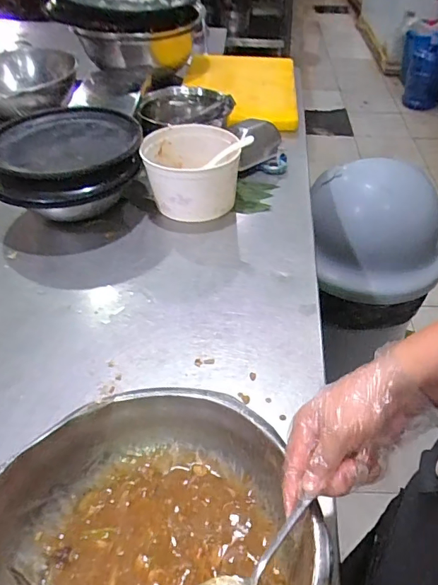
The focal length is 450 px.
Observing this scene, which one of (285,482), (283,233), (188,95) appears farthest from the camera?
(188,95)

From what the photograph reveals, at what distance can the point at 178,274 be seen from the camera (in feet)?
2.374

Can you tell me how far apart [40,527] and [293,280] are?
45.5cm

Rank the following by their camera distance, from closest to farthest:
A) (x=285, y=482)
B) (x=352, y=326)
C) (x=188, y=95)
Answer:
(x=285, y=482)
(x=188, y=95)
(x=352, y=326)

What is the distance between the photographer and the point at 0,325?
2.165 ft

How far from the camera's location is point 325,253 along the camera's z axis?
110.4 cm

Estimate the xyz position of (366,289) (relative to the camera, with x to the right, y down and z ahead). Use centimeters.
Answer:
(37.2, -0.7, 110.1)

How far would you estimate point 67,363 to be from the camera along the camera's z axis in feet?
1.948

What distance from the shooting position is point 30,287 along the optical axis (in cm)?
71.1

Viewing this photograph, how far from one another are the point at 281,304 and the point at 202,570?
369 millimetres

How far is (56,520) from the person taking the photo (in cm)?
43.3

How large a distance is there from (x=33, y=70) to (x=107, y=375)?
1.341 meters

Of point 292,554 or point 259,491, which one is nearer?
point 292,554

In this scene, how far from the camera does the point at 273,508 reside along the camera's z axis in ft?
1.312

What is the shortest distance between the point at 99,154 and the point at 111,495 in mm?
560

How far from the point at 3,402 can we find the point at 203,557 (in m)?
0.305

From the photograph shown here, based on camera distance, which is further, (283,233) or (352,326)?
(352,326)

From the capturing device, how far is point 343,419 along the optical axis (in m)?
0.324

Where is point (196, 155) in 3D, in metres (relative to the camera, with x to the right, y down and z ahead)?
(-0.042, -0.274, 0.927)

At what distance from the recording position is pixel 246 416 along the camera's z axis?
0.425m

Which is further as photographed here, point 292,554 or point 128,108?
point 128,108

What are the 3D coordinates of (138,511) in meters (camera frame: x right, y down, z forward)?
(-0.078, 0.214, 0.436)

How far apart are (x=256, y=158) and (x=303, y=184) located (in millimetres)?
118
